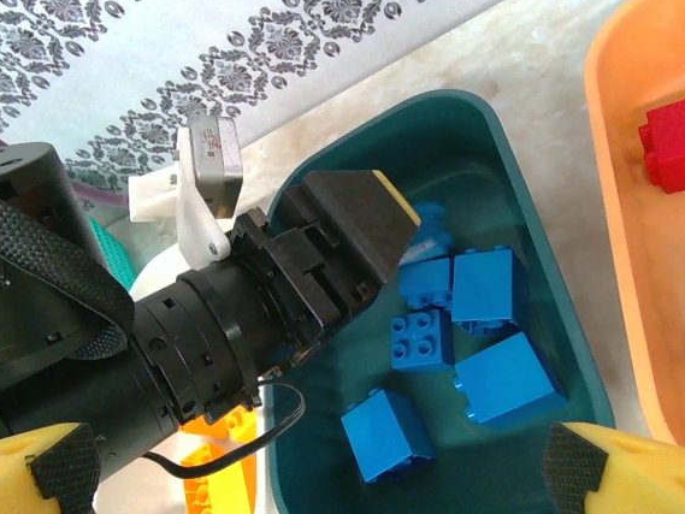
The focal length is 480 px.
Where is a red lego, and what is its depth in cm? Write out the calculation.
Position in the image: (672, 136)
Opposite edges: (672, 104), (672, 191)
Span in the image = 191 - 104 = 87 px
Physical span ≈ 4.2 cm
Depth = focal length * physical span / span in the image = 480 * 4.2 / 87 = 23.2 cm
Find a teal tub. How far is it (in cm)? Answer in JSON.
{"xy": [442, 148], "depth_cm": 31.4}
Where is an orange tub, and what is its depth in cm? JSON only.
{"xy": [645, 64], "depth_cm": 24.5}
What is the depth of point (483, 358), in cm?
23.6
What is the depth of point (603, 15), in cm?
30.8
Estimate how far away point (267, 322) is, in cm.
20.2
